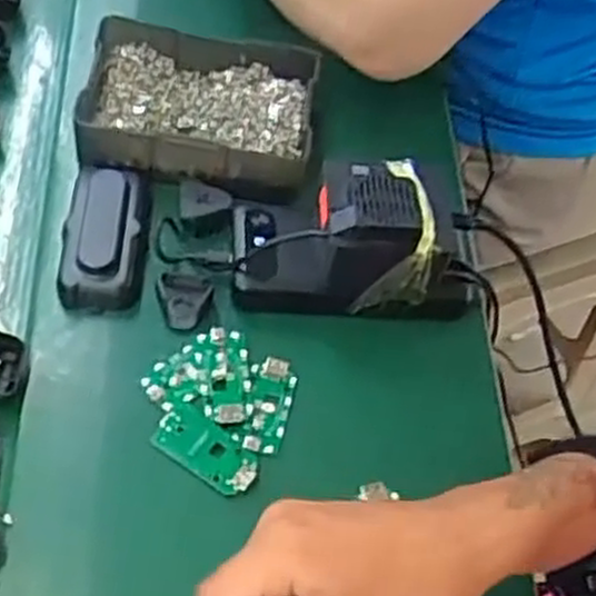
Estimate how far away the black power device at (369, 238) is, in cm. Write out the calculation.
Edges: (234, 234), (460, 240)
Physical size ≈ 14.2 cm
Size in pixels = sqrt((460 - 234)^2 + (240 - 234)^2) = 226 px
Focal length ≈ 850 px
Distance = focal length * physical size / size in pixels = 850 * 14.2 / 226 = 53.4 cm
